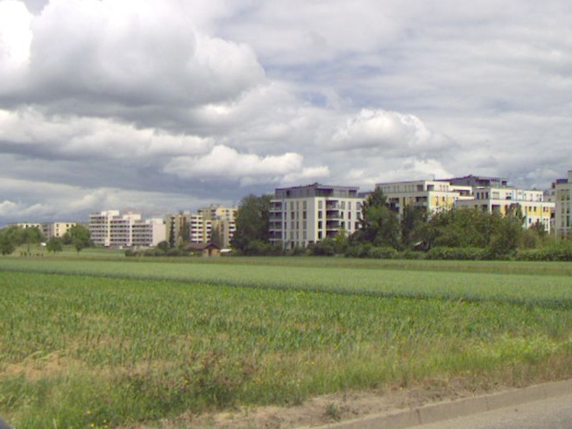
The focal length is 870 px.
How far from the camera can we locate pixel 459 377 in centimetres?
823

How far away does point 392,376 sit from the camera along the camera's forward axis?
26.5 feet

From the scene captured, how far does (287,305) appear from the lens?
3656cm

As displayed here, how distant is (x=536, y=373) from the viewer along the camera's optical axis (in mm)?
8690

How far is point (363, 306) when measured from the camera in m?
34.9

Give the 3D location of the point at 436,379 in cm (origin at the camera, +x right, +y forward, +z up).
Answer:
(132, 789, -143)

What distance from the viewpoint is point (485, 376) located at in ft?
27.1

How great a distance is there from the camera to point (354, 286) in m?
46.2

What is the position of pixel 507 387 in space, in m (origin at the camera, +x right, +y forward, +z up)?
(2.01, 8.15, -1.54)

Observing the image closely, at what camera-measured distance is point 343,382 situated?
26.3ft

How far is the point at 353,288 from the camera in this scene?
1818 inches
